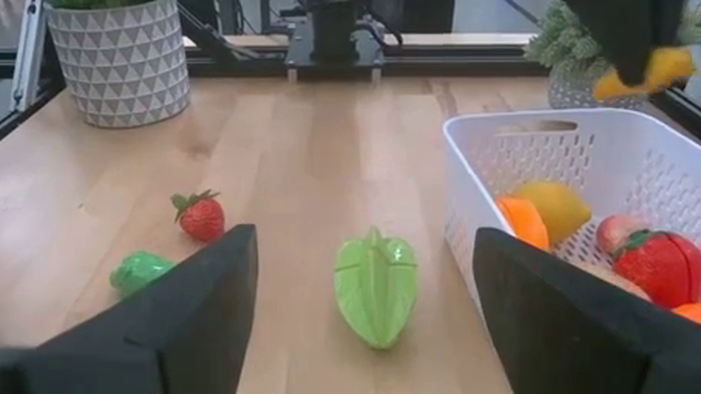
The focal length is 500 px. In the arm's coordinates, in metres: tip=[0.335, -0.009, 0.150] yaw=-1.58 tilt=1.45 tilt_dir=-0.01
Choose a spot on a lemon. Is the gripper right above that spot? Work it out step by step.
Lemon: pixel (564, 210)
Where the gripper would land: below the image
Error right in the image ~ 0.152 m
Error up in the image ~ 0.195 m
Image right, in the arm's axes = (cos(yaw), sin(yaw)) = (cos(-1.58), sin(-1.58)) = (-0.009, -1.000)
Image up, in the arm's axes = (-sin(yaw), cos(yaw)) = (1.000, -0.009)
Move = error right * image right + error up * image up = 0.152 * (-0.009, -1.000) + 0.195 * (1.000, -0.009) = (0.194, -0.154) m
Target = tip + move = (0.335, -0.009) + (0.194, -0.154) = (0.529, -0.163) m
Distance to move = sqrt(0.194**2 + (-0.154)**2) = 0.248 m
Lined up (within 0.02 m)? 0.248 >= 0.02, so no
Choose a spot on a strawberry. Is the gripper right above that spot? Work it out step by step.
Strawberry: pixel (201, 212)
Where the gripper would land: below the image
Error right in the image ~ -0.097 m
Error up in the image ~ 0.220 m
Image right, in the arm's axes = (cos(yaw), sin(yaw)) = (cos(-1.58), sin(-1.58)) = (-0.009, -1.000)
Image up, in the arm's axes = (-sin(yaw), cos(yaw)) = (1.000, -0.009)
Move = error right * image right + error up * image up = -0.097 * (-0.009, -1.000) + 0.220 * (1.000, -0.009) = (0.221, 0.095) m
Target = tip + move = (0.335, -0.009) + (0.221, 0.095) = (0.556, 0.086) m
Distance to move = sqrt(0.221**2 + 0.095**2) = 0.241 m
Lined up (within 0.02 m)? 0.241 >= 0.02, so no
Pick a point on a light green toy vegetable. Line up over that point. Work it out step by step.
Light green toy vegetable: pixel (375, 286)
Where the gripper would land: below the image
Error right in the image ~ 0.021 m
Error up in the image ~ 0.135 m
Image right, in the arm's axes = (cos(yaw), sin(yaw)) = (cos(-1.58), sin(-1.58)) = (-0.009, -1.000)
Image up, in the arm's axes = (-sin(yaw), cos(yaw)) = (1.000, -0.009)
Move = error right * image right + error up * image up = 0.021 * (-0.009, -1.000) + 0.135 * (1.000, -0.009) = (0.135, -0.022) m
Target = tip + move = (0.335, -0.009) + (0.135, -0.022) = (0.470, -0.031) m
Distance to move = sqrt(0.135**2 + (-0.022)**2) = 0.137 m
Lined up before the move (within 0.02 m)? 0.137 >= 0.02, so no
